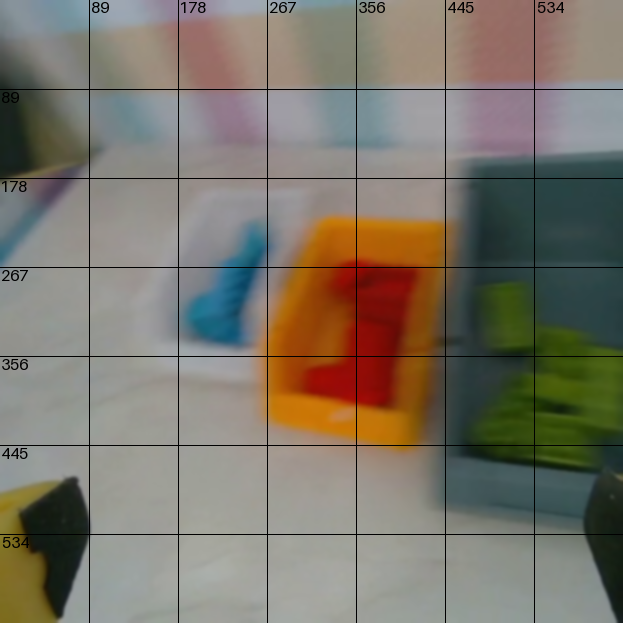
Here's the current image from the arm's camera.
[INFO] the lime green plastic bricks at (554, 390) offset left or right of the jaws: Right: 157 millimeters
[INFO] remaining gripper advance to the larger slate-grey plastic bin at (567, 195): 327 millimeters
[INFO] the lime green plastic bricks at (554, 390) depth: 356 millimeters
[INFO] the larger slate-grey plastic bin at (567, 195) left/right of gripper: Right
